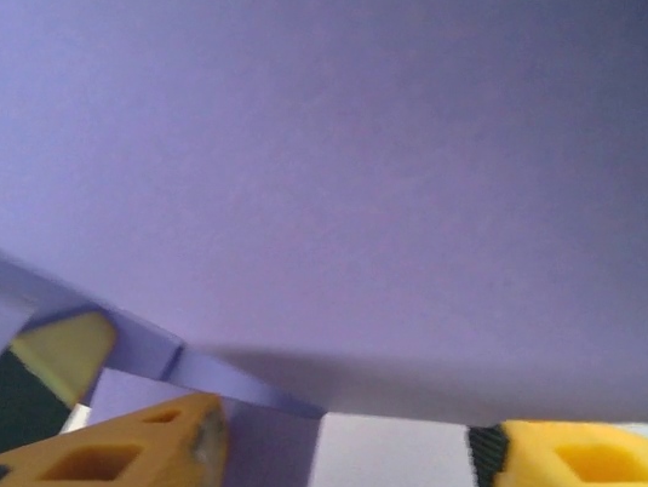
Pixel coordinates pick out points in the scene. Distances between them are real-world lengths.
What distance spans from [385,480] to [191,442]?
179mm

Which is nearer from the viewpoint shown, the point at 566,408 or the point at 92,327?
the point at 566,408

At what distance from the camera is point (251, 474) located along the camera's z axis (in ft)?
0.324

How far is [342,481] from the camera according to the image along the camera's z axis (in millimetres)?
243

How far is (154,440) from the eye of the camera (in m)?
0.073

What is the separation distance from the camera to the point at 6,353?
17.8 centimetres

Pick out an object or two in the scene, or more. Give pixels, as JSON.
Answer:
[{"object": "purple panel", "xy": [354, 158]}]

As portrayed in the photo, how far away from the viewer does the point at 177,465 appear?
0.072 m

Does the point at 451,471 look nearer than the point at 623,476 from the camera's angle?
No

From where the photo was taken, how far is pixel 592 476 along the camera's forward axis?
7.2cm

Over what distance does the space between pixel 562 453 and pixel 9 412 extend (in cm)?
18.5

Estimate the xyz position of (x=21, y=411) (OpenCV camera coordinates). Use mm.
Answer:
(-110, 61, 176)

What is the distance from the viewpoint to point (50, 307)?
0.180m

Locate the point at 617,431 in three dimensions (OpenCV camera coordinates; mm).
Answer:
(46, 29, 71)

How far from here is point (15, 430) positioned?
17.6 centimetres

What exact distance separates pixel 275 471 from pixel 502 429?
5.3 cm

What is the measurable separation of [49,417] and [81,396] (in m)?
0.014
